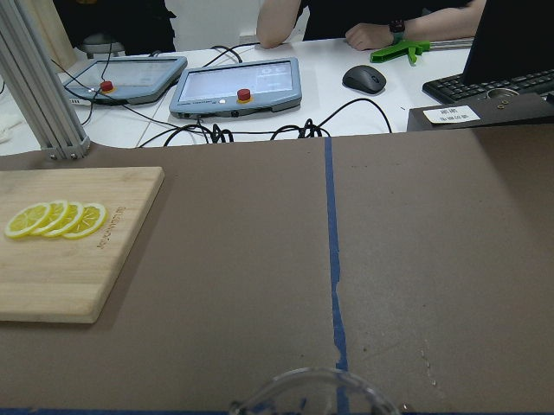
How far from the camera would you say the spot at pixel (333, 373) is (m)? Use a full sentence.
The estimated depth of the spot at pixel (333, 373) from the camera is 0.334 m.
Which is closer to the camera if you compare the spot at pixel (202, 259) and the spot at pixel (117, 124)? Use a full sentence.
Between the spot at pixel (202, 259) and the spot at pixel (117, 124), the one closer to the camera is the spot at pixel (202, 259).
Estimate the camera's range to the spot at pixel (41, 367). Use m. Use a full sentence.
The camera's distance to the spot at pixel (41, 367) comes out to 0.364 m.
